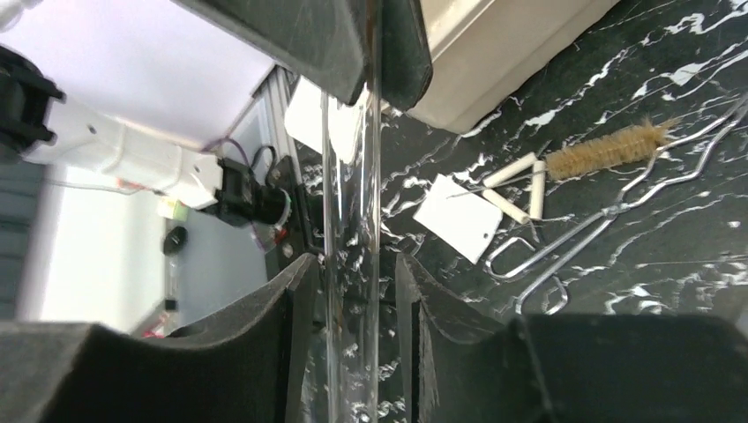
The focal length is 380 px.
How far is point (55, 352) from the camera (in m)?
0.032
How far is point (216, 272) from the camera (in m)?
0.781
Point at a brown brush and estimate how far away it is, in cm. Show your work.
Pixel: (630, 145)
Endpoints: (609, 135), (619, 164)
Span in the image = sqrt((619 - 609)^2 + (164 - 135)^2) = 31 px
Physical span ≈ 2.5 cm
Depth = focal length * physical span / span in the image = 380 * 2.5 / 31 = 30.6 cm
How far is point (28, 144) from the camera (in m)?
0.352
